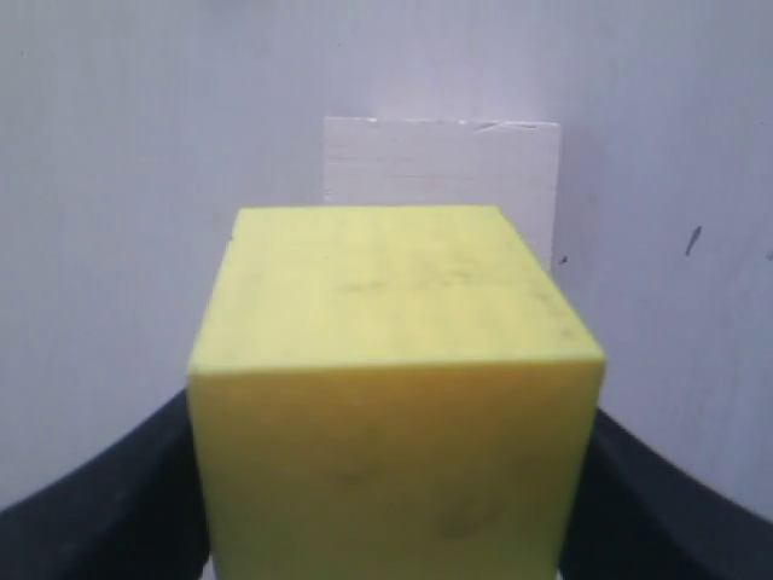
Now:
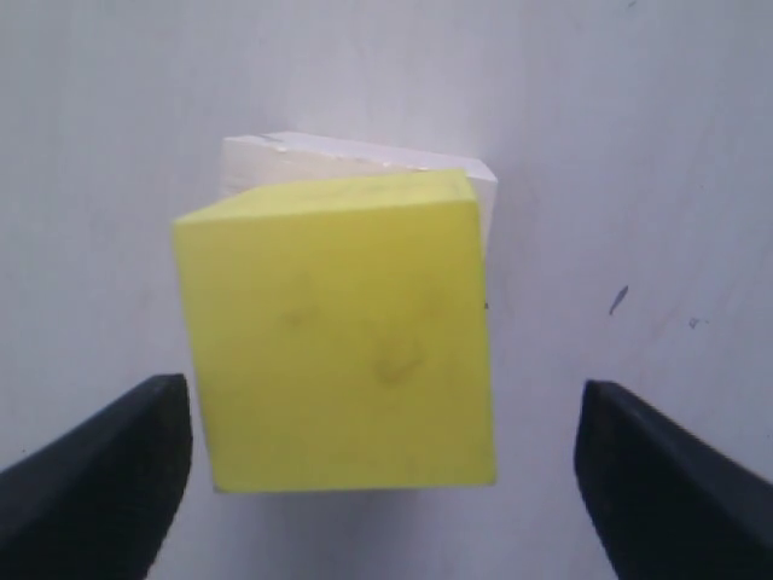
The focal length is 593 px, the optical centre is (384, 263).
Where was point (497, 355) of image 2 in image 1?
[579, 305]
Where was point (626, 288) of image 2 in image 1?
[699, 228]
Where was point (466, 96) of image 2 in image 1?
[526, 67]
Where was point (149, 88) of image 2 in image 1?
[250, 100]
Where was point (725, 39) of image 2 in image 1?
out of view
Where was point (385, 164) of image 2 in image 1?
[461, 123]
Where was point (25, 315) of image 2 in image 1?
[162, 308]
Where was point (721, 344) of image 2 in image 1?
out of view
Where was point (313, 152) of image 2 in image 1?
[399, 121]
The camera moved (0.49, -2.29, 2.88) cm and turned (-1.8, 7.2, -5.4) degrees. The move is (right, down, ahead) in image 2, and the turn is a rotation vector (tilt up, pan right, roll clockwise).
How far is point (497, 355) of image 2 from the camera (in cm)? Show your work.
In image 1: (579, 305)
Lens distortion: small
Without the rotation = (579, 305) rotated by (1.8, -7.2, 5.4) degrees = (495, 299)
Disparity in y = 299 − 355 = -56 px
Pixels from centre = 299 − 263 = 36 px
Depth = (focal length × move down − pixels from centre × move ahead) ÷ disparity = (593 × (-2.29) − 36 × 2.88) ÷ (-56) = (-1357.97 − 103.68) ÷ (-56) = -1461.65 ÷ (-56) = 26.1 cm
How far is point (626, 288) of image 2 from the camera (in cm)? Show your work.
In image 1: (699, 228)
Lens distortion: small
Without the rotation = (699, 228) rotated by (1.8, -7.2, 5.4) degrees = (612, 237)
Disparity in y = 237 − 288 = -51 px
Pixels from centre = 237 − 263 = -26 px
Depth = (focal length × move down − pixels from centre × move ahead) ÷ disparity = (593 × (-2.29) − (-26) × 2.88) ÷ (-51) = (-1357.97 − (-74.88)) ÷ (-51) = -1283.09 ÷ (-51) = 25.2 cm
